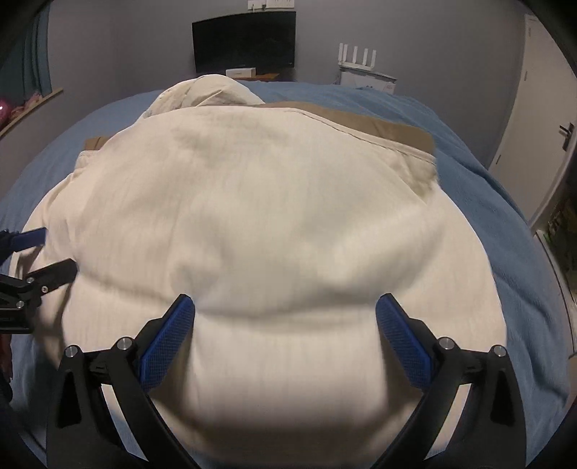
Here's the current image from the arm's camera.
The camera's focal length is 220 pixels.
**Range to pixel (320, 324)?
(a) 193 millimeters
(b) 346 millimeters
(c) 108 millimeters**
c

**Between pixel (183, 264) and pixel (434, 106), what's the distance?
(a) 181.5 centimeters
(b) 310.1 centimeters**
a

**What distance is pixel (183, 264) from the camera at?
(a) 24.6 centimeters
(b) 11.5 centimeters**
b

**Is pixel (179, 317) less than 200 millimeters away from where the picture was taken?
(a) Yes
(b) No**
a

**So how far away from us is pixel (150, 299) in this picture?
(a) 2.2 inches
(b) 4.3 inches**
b

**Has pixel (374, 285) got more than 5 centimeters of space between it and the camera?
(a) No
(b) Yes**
b

